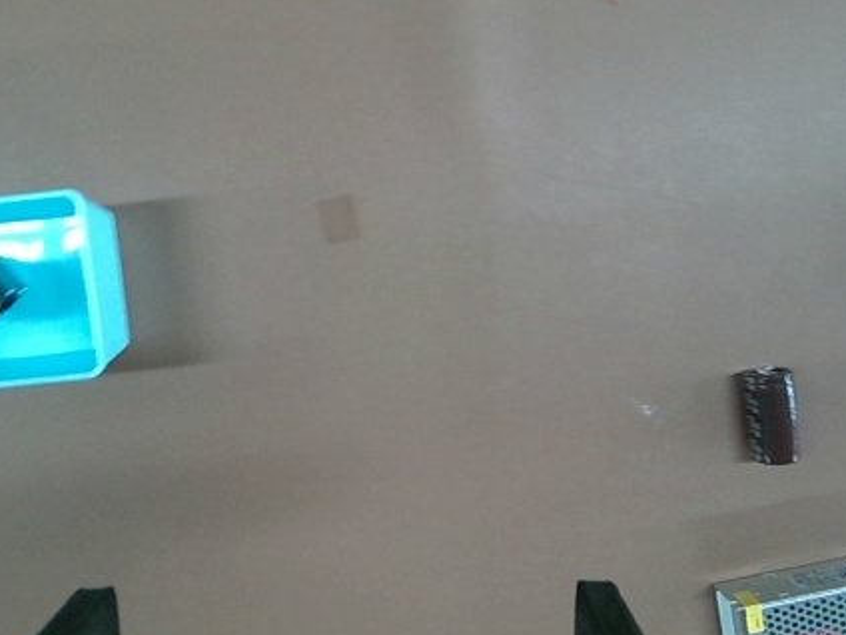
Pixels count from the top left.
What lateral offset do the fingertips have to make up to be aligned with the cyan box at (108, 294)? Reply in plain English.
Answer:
It's 0.171 meters left.
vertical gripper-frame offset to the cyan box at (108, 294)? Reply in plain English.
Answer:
A correction of 0.044 meters up.
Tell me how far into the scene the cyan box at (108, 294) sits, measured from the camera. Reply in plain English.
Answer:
Depth: 0.476 meters.
